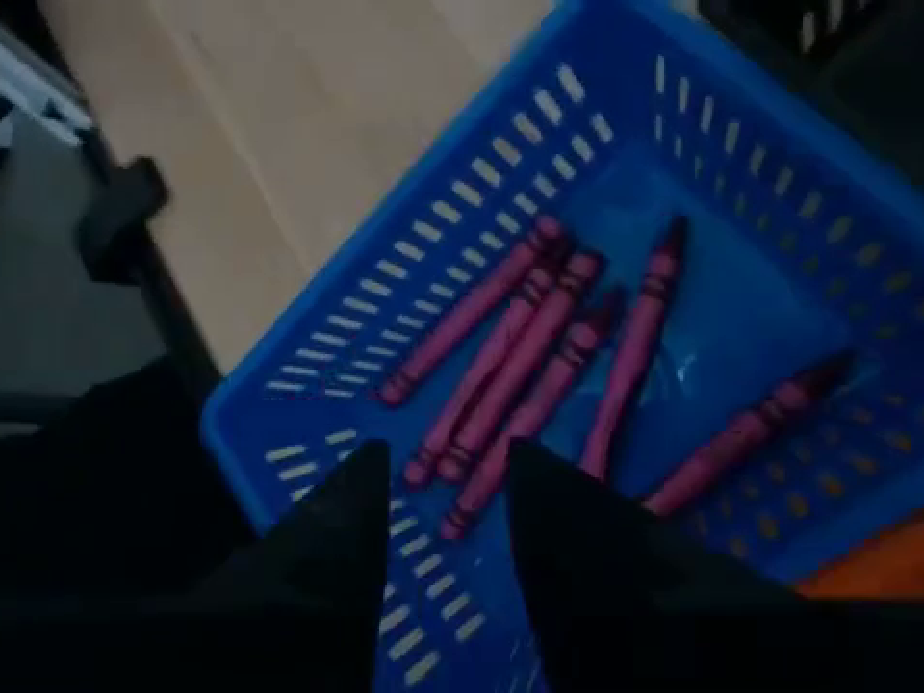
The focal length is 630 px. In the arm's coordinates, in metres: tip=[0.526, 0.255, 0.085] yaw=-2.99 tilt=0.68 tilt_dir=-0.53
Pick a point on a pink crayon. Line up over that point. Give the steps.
Pink crayon: at (590, 328)
Spot straight below the gripper: (583, 426)
Offset right in the image ≈ 0.002 m
Offset up in the image ≈ 0.027 m
Image right, in the arm's axes = (cos(yaw), sin(yaw)) = (cos(-2.99), sin(-2.99)) = (-0.989, -0.151)
Image up, in the arm's axes = (-sin(yaw), cos(yaw)) = (0.151, -0.989)
Move = offset right × image right + offset up × image up = 0.002 × (-0.989, -0.151) + 0.027 × (0.151, -0.989) = (0.002, -0.027) m
New position = tip + move = (0.526, 0.255) + (0.002, -0.027) = (0.528, 0.228) m
Length of the move = √(0.002² + (-0.027)²) = 0.027 m
Lined up to begin with (within 0.02 m)? 0.027 ≥ 0.02, so no
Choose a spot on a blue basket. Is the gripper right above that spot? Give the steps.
Blue basket: at (628, 131)
Spot straight below the gripper: (583, 426)
Offset right in the image ≈ 0.014 m
Offset up in the image ≈ 0.080 m
Image right, in the arm's axes = (cos(yaw), sin(yaw)) = (cos(-2.99), sin(-2.99)) = (-0.989, -0.151)
Image up, in the arm's axes = (-sin(yaw), cos(yaw)) = (0.151, -0.989)
Move = offset right × image right + offset up × image up = 0.014 × (-0.989, -0.151) + 0.080 × (0.151, -0.989) = (-0.002, -0.081) m
New position = tip + move = (0.526, 0.255) + (-0.002, -0.081) = (0.524, 0.174) m
Length of the move = √((-0.002)² + (-0.081)²) = 0.081 m
Lined up (within 0.02 m)? 0.081 ≥ 0.02, so no
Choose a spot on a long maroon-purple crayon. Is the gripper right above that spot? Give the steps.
Long maroon-purple crayon: at (543, 243)
Spot straight below the gripper: (583, 426)
Offset right in the image ≈ -0.009 m
Offset up in the image ≈ 0.052 m
Image right, in the arm's axes = (cos(yaw), sin(yaw)) = (cos(-2.99), sin(-2.99)) = (-0.989, -0.151)
Image up, in the arm's axes = (-sin(yaw), cos(yaw)) = (0.151, -0.989)
Move = offset right × image right + offset up × image up = -0.009 × (-0.989, -0.151) + 0.052 × (0.151, -0.989) = (0.017, -0.050) m
New position = tip + move = (0.526, 0.255) + (0.017, -0.050) = (0.543, 0.205) m
Length of the move = √(0.017² + (-0.050)²) = 0.053 m
Lined up (within 0.02 m)? 0.053 ≥ 0.02, so no
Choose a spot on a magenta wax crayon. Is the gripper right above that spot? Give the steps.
Magenta wax crayon: at (586, 262)
Spot straight below the gripper: (583, 426)
Offset right in the image ≈ 0.002 m
Offset up in the image ≈ 0.045 m
Image right, in the arm's axes = (cos(yaw), sin(yaw)) = (cos(-2.99), sin(-2.99)) = (-0.989, -0.151)
Image up, in the arm's axes = (-sin(yaw), cos(yaw)) = (0.151, -0.989)
Move = offset right × image right + offset up × image up = 0.002 × (-0.989, -0.151) + 0.045 × (0.151, -0.989) = (0.005, -0.045) m
New position = tip + move = (0.526, 0.255) + (0.005, -0.045) = (0.531, 0.210) m
Length of the move = √(0.005² + (-0.045)²) = 0.045 m
Lined up (within 0.02 m)? 0.045 ≥ 0.02, so no
